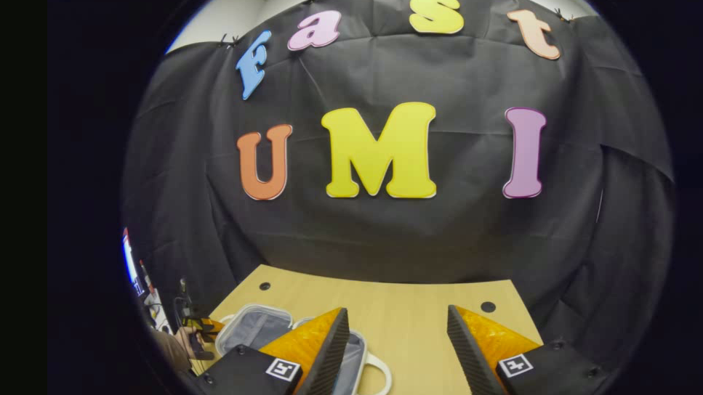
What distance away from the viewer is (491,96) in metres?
0.56

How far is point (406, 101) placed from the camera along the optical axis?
0.65 meters

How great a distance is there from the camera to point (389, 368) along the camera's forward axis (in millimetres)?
442

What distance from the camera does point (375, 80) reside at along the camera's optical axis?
66.8 cm

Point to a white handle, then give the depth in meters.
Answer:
(380, 380), 0.407 meters

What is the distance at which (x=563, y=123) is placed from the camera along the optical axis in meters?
0.50

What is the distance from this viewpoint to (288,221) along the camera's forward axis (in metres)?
0.91

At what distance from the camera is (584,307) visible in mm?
569

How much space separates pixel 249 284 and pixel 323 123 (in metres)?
0.77

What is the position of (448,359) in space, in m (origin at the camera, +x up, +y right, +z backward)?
(-0.465, 0.228, -0.434)

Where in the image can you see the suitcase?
(258, 325)

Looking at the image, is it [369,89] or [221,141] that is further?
[221,141]

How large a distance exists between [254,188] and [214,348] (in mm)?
716

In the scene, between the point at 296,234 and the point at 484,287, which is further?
the point at 296,234

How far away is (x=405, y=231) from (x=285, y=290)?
0.53 meters

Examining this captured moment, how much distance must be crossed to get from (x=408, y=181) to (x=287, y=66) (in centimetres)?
70.0

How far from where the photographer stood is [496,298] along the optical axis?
24.73 inches

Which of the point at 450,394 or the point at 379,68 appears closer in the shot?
the point at 450,394

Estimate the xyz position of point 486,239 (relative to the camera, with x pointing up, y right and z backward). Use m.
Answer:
(-0.148, 0.435, -0.672)
